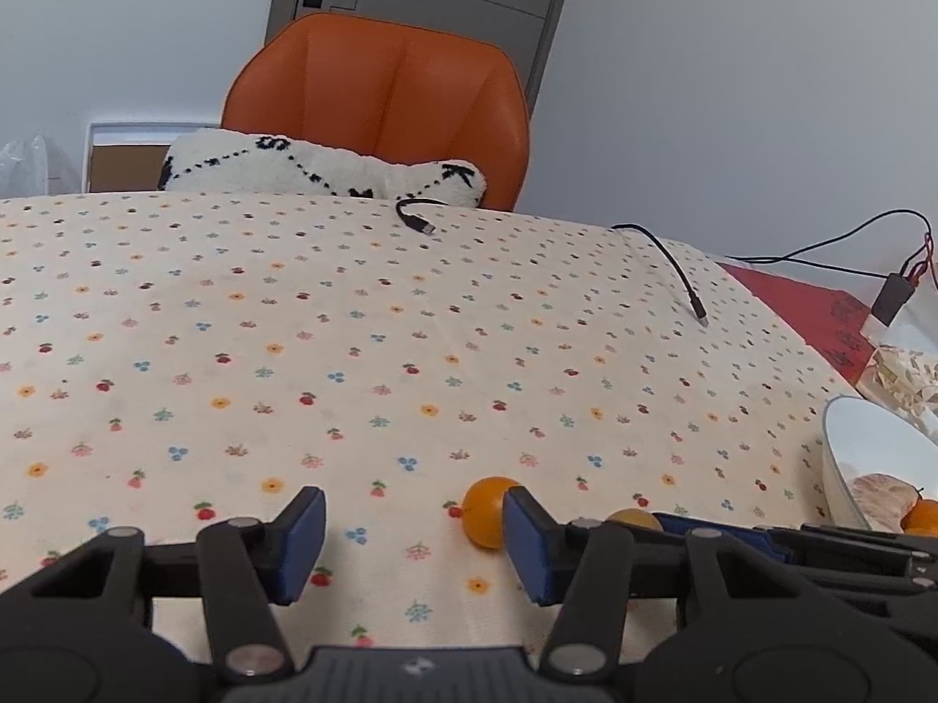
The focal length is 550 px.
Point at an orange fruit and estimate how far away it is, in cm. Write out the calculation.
Location: (482, 500)
Edges: (476, 544), (495, 476)
Span in the image = sqrt((495 - 476)^2 + (544 - 476)^2) = 71 px
Real span ≈ 2.4 cm
Distance = focal length * real span / span in the image = 550 * 2.4 / 71 = 18.6 cm
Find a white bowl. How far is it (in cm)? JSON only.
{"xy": [865, 440], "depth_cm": 26.7}
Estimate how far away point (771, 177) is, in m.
0.89
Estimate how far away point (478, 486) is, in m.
0.19
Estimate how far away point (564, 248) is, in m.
0.46
